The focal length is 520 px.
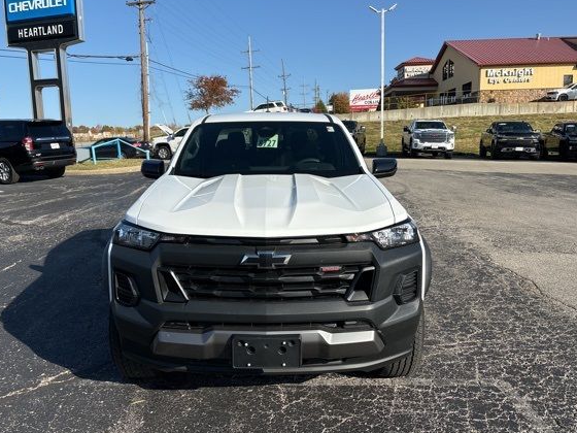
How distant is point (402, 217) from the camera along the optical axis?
305 cm

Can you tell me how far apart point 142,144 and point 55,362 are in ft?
80.1

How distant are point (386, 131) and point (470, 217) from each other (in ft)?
101

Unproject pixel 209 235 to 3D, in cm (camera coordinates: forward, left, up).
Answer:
(273, 41, -10)

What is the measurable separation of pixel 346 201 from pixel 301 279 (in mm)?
671

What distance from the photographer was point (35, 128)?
14818 millimetres

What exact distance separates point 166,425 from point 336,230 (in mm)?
1425

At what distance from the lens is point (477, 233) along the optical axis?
301 inches

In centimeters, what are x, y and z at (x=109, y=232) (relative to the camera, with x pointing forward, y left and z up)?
(777, 268, -24)

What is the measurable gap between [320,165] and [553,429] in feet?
7.80

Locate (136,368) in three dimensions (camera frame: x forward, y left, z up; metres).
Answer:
(3.13, 0.91, -0.91)

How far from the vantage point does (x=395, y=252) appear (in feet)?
9.32

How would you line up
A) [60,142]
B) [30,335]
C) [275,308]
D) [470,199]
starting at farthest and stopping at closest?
1. [60,142]
2. [470,199]
3. [30,335]
4. [275,308]

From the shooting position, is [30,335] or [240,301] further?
[30,335]

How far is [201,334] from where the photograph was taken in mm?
2673

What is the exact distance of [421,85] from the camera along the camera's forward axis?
66180mm

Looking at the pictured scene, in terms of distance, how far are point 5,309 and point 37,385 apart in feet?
5.33

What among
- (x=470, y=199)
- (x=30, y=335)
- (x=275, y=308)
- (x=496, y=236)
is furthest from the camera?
(x=470, y=199)

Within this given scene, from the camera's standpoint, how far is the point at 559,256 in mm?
6338

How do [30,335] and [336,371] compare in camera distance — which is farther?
[30,335]

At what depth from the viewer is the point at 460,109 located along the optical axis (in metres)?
44.5

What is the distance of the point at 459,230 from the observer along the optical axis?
7872 millimetres

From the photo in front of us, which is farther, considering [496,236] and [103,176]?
[103,176]
